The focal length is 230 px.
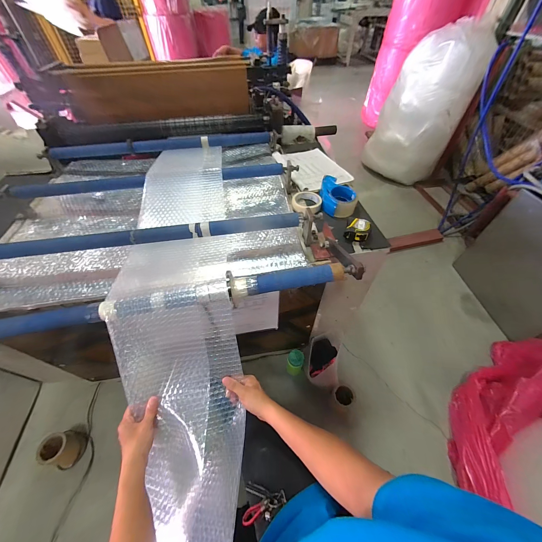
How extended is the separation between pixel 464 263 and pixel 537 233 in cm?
37.0

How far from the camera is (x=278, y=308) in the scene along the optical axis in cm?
75.4

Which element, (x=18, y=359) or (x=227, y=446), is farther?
(x=18, y=359)

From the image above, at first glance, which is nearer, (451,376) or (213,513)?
(213,513)

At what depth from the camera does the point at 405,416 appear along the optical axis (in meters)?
1.002

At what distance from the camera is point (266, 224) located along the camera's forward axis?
593 millimetres

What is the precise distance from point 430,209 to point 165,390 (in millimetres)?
2411

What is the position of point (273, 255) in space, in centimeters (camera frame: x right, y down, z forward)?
(0.8, -4.3, 62.4)

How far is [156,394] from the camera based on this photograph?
1.544ft

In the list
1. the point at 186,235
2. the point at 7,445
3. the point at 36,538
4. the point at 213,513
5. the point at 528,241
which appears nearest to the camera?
the point at 213,513

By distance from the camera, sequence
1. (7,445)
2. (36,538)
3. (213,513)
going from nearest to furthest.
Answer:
1. (213,513)
2. (36,538)
3. (7,445)

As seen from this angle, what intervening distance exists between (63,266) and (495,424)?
5.104 feet

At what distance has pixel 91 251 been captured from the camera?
25.68 inches

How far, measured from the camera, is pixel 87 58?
4.759 ft

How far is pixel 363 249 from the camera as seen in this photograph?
646 millimetres

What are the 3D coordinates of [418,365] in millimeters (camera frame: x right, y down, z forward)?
(759, 484, 1188)

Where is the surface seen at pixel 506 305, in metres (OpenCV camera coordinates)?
(1.289, 0.190, 1.266)

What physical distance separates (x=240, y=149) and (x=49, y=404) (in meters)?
1.452

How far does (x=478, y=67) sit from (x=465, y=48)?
0.514 ft

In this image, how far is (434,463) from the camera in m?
0.915

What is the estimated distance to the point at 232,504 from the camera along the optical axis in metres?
0.394

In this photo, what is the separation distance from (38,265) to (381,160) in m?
2.568
